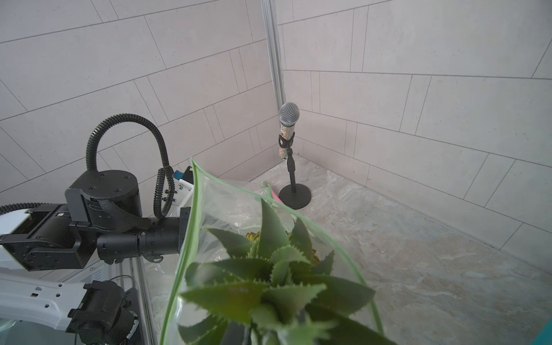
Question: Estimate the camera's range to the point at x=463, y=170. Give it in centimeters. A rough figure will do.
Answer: That's 43 cm.

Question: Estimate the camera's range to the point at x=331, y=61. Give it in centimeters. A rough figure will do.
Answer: That's 58 cm.

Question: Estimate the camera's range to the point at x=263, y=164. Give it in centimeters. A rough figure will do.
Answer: That's 94 cm.

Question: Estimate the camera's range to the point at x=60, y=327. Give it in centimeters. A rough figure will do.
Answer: That's 34 cm.

